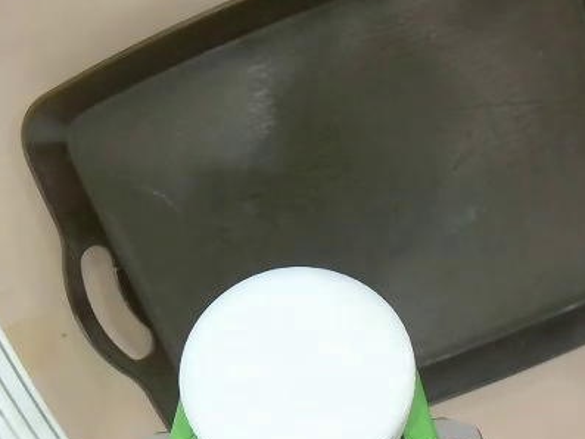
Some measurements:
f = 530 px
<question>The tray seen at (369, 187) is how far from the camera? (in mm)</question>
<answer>334 mm</answer>
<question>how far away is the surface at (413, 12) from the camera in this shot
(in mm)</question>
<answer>308 mm</answer>
